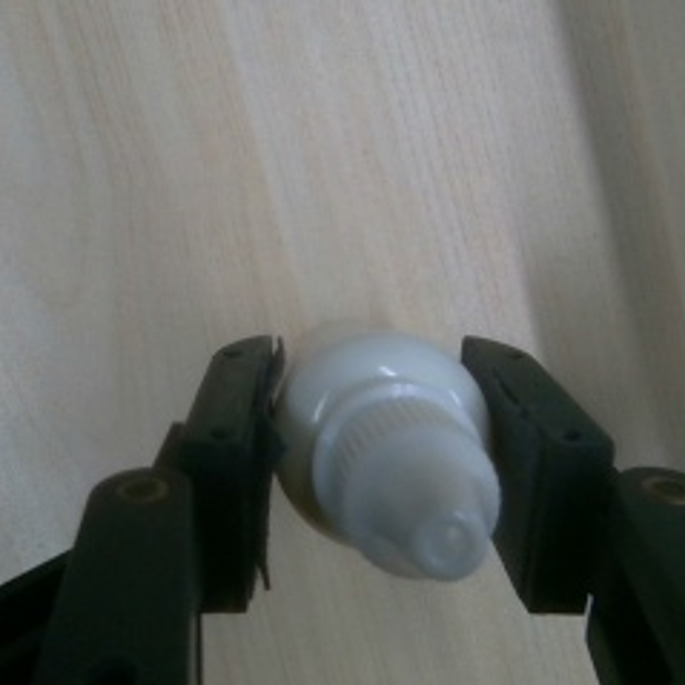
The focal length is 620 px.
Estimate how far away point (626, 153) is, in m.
0.13
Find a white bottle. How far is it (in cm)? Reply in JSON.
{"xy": [388, 474], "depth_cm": 7.2}
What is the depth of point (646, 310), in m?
0.14
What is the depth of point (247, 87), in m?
0.13
